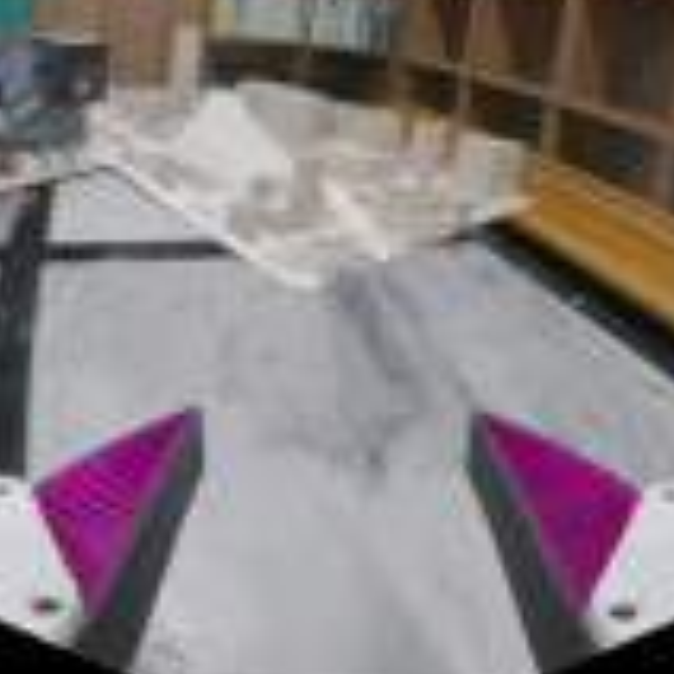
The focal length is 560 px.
Looking through the camera, the marble-patterned table located at x=327, y=391 is about 0.423 metres away.
Looking through the camera, pixel x=98, y=225 is about 0.608 metres away.
Looking through the camera, pixel x=85, y=117 is about 0.763 metres away.
Looking through the camera, pixel x=448, y=282 is about 0.605 metres away.
